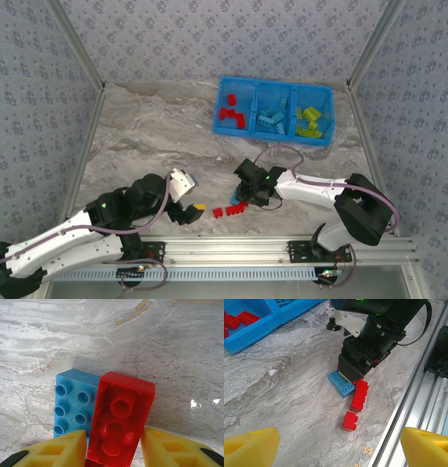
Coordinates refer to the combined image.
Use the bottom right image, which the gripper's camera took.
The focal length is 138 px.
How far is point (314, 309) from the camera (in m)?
0.461
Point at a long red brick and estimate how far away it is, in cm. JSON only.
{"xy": [360, 396], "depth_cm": 28.4}
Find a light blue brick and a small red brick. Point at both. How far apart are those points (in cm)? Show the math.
Light blue brick: pixel (342, 383), depth ≈ 30.6 cm
Small red brick: pixel (350, 421), depth ≈ 26.0 cm
Gap across the image ≈ 7.3 cm
Depth gap = 30.6 − 26.0 = 4.6 cm
Distance = √(gap across the image² + depth gap²) = √(7.3² + 4.6²) = 8.6 cm
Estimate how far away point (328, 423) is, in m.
0.286
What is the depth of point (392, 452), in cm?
26.6
